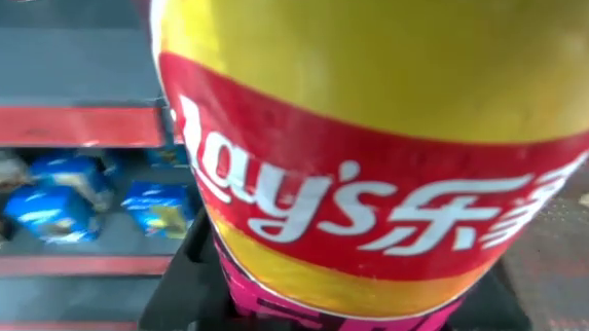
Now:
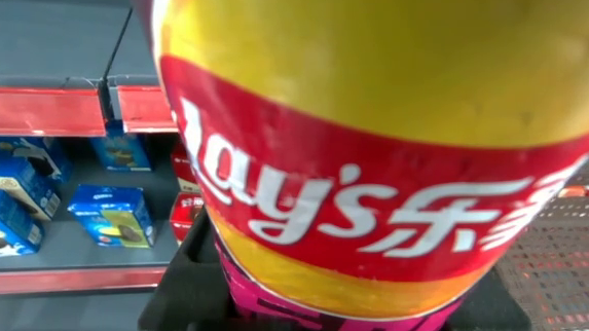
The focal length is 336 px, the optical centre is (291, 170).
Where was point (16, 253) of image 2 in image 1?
[78, 240]
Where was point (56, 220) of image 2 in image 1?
[110, 212]
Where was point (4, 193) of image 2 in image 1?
[70, 189]
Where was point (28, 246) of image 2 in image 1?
[87, 234]
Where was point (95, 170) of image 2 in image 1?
[143, 167]
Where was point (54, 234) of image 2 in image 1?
[109, 225]
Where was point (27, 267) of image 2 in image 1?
[86, 252]
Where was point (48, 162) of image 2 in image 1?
[104, 160]
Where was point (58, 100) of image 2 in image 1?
[119, 117]
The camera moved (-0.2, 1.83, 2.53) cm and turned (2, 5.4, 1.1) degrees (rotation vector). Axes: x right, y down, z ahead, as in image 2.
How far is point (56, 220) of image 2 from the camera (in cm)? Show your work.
Match in image 1: (110, 212)
Lens distortion: small
Corrected for the turn = (110, 212) rotated by (-2, -5.4, -1.1) degrees = (67, 231)
Parallax in x = 67 − 56 = 11 px
Pixels from centre = 67 − 291 = -224 px
Depth = (focal length × move right − pixels from centre × move ahead) ÷ parallax = (336 × (-0.2) − (-224) × 2.53) ÷ 11 = (-67.2 − (-566.72)) ÷ 11 = 499.52 ÷ 11 = 45.4 cm
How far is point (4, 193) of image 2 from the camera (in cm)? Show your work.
Match in image 1: (70, 189)
Lens distortion: small
Corrected for the turn = (70, 189) rotated by (-2, -5.4, -1.1) degrees = (21, 207)
Parallax in x = 21 − 4 = 17 px
Pixels from centre = 21 − 291 = -270 px
Depth = (focal length × move right − pixels from centre × move ahead) ÷ parallax = (336 × (-0.2) − (-270) × 2.53) ÷ 17 = (-67.2 − (-683.1)) ÷ 17 = 615.9 ÷ 17 = 36.2 cm
